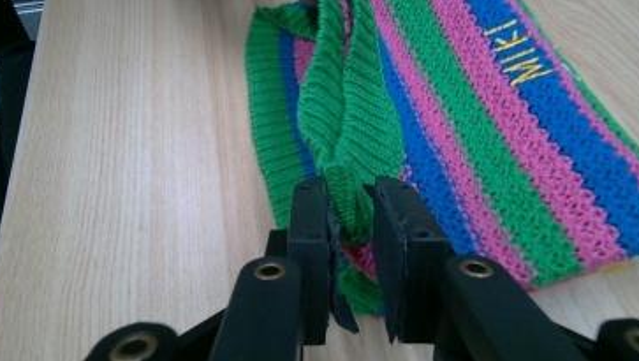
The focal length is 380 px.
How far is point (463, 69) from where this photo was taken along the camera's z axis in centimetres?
15.7

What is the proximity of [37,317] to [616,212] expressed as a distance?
7.79 inches

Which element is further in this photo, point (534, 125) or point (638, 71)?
point (638, 71)

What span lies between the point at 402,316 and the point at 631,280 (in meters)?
0.11

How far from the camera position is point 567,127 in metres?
0.14

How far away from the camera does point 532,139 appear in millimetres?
138

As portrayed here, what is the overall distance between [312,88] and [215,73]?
0.06m

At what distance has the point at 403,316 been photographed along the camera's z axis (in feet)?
0.25

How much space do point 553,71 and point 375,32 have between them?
0.243 feet

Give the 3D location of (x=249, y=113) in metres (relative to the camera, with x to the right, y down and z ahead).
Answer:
(-0.032, -0.030, 0.172)

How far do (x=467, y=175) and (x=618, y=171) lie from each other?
0.05 metres

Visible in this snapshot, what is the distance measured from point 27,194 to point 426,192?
158 millimetres

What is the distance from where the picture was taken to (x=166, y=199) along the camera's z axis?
15.3cm

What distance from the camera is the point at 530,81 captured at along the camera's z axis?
0.15 m

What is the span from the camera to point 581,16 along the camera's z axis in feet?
0.67

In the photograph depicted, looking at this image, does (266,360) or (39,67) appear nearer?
(266,360)

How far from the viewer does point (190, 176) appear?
0.16m

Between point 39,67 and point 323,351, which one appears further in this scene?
point 39,67

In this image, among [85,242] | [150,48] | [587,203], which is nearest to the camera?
[587,203]

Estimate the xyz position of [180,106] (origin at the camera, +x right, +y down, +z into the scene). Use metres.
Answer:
(-0.064, -0.034, 0.175)

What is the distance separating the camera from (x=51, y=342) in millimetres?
129

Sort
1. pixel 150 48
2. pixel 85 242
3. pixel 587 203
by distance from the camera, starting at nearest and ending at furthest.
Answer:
pixel 587 203, pixel 85 242, pixel 150 48

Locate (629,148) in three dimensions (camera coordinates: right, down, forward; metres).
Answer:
(0.105, -0.011, 0.128)
